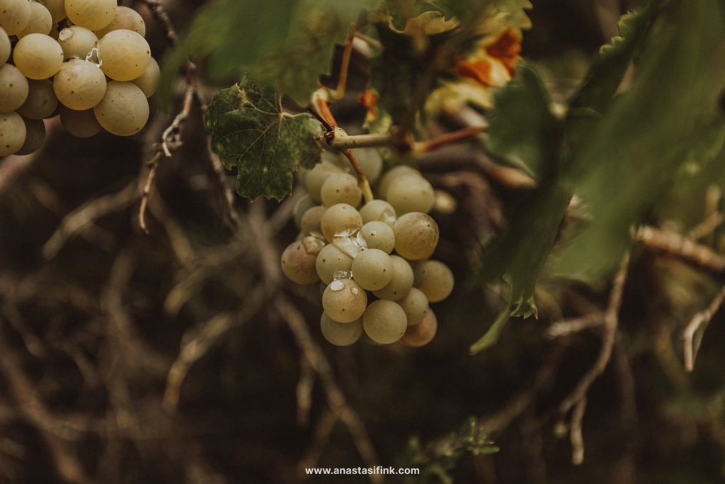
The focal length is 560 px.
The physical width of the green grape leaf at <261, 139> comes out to 4.0 centimeters.
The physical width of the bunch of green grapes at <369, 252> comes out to 5.2 centimeters.
